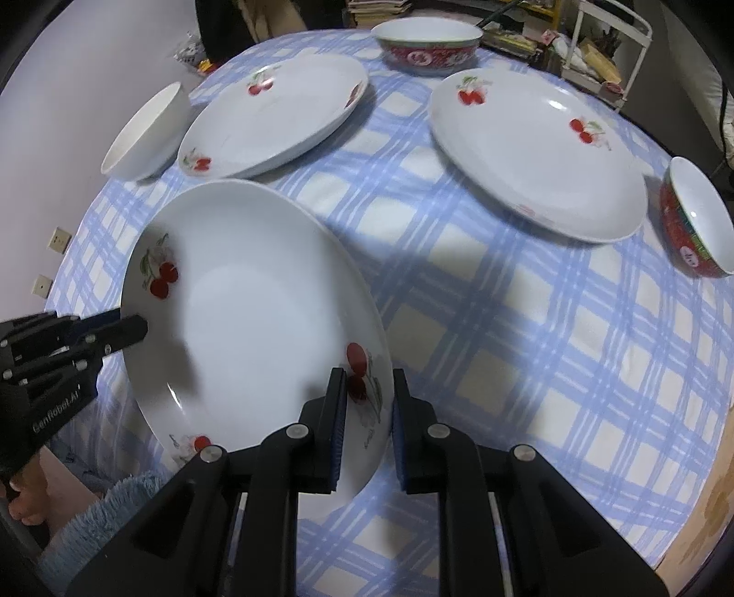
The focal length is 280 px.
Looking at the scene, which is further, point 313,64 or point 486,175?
point 313,64

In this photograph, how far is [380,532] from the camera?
127 millimetres

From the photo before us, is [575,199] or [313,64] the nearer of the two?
[575,199]

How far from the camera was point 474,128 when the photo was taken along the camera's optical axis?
0.607 feet

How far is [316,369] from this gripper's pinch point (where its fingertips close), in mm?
26

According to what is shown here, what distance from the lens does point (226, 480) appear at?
62 millimetres

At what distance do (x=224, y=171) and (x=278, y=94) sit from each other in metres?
0.12

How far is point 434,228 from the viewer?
16.6 cm

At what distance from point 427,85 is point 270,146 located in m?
0.16

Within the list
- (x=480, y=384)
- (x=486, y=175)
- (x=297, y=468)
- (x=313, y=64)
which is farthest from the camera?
(x=313, y=64)

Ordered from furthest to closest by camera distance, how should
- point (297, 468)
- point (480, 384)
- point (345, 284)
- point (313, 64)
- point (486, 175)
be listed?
point (313, 64)
point (486, 175)
point (480, 384)
point (345, 284)
point (297, 468)

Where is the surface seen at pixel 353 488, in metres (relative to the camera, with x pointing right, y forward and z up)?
(-0.005, 0.105, -0.080)

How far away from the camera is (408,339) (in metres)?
0.15

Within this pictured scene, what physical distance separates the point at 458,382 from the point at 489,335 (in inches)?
1.24

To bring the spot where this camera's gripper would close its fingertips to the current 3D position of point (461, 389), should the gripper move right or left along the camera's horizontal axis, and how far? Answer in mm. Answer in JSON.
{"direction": "right", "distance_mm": 51}

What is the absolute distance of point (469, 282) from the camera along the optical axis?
0.511 feet

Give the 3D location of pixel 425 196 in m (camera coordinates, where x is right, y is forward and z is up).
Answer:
(0.038, 0.173, 0.070)

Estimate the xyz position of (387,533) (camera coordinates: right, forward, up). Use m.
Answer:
(0.013, 0.126, -0.135)

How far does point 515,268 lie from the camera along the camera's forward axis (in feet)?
0.50

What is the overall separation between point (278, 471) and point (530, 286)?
0.524 ft

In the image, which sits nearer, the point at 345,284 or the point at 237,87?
the point at 345,284

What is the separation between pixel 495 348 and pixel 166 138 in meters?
0.35

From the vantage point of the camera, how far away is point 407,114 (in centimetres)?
19.7

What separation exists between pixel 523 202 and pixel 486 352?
104mm

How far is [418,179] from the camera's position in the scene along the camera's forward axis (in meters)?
0.18

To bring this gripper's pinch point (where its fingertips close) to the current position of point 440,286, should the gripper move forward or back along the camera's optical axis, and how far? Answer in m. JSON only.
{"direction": "forward", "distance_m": 0.028}

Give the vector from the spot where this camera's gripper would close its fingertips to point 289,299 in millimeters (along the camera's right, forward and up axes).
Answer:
(-40, 10, 39)
